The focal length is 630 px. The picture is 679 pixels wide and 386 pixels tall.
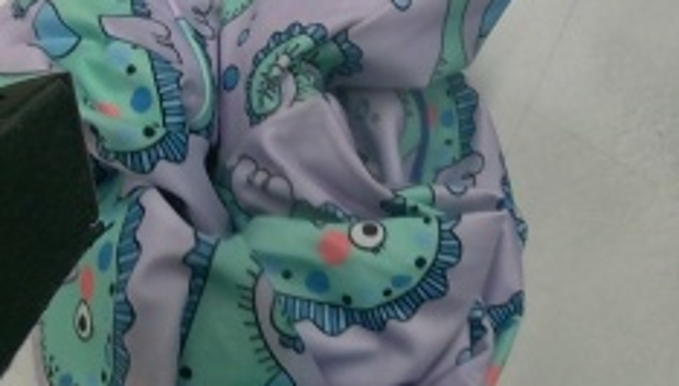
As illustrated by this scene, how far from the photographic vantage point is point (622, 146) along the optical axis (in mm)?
286

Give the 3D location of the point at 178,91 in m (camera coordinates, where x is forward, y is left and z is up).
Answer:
(0.161, 0.041, 0.026)

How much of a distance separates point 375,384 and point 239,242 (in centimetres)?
5.4

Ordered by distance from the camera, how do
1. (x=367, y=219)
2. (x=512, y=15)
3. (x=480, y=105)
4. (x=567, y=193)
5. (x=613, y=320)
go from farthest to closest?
(x=512, y=15) > (x=567, y=193) > (x=613, y=320) > (x=480, y=105) > (x=367, y=219)

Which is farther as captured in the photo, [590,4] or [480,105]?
[590,4]

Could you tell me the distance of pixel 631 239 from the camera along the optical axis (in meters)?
0.264

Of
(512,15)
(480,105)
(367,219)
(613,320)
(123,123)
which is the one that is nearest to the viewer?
(123,123)

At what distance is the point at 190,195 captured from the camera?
0.507 feet

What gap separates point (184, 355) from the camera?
14.6 centimetres

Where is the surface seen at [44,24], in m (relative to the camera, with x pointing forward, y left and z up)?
(0.176, 0.082, 0.047)

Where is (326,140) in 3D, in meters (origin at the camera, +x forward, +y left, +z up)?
(0.171, 0.003, 0.014)

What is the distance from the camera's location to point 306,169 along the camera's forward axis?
171 mm

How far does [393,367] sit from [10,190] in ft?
0.375

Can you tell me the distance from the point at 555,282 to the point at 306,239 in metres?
0.127

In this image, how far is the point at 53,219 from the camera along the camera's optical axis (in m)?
0.080

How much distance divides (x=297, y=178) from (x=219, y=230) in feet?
0.081

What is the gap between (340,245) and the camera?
0.162 m

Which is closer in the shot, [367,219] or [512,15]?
[367,219]

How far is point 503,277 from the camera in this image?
0.200 meters

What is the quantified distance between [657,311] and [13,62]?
24.3 cm

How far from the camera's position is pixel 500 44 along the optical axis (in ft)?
0.980

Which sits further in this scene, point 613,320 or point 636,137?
point 636,137

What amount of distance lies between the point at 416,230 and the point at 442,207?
0.041 ft
